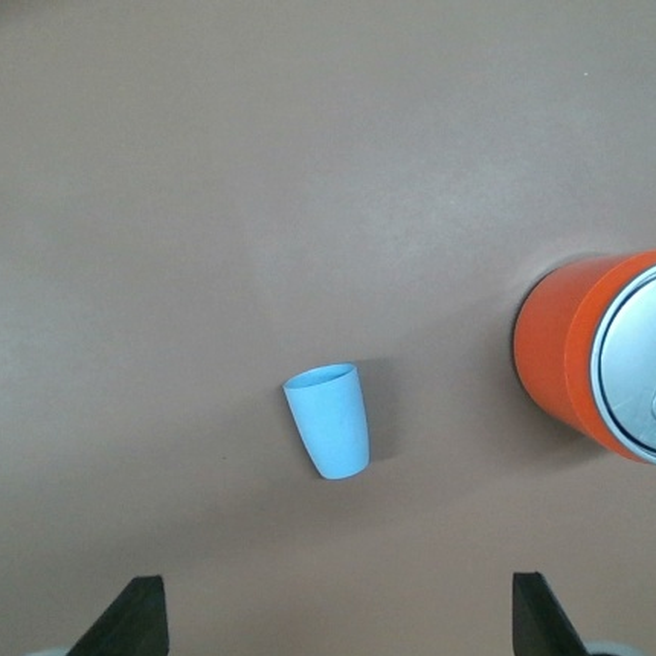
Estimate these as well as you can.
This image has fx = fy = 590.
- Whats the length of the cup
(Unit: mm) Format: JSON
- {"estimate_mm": 120}
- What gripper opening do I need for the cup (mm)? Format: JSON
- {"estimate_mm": 73}
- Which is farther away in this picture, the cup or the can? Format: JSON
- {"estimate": "cup"}
